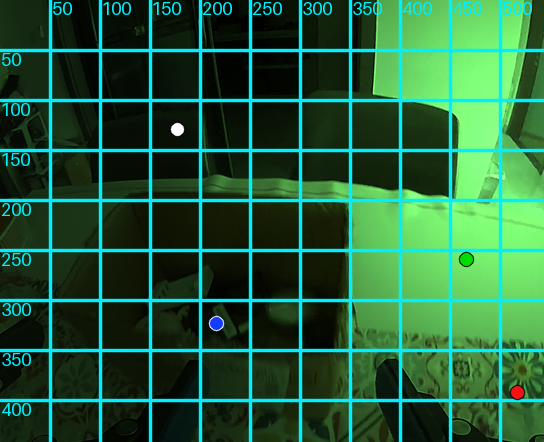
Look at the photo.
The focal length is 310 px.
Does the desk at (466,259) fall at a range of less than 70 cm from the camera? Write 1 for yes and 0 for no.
1
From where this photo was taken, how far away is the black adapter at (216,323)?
31.7 cm
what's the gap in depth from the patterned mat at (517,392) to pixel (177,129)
41.7 cm
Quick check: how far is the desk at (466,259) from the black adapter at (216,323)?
36.7 cm
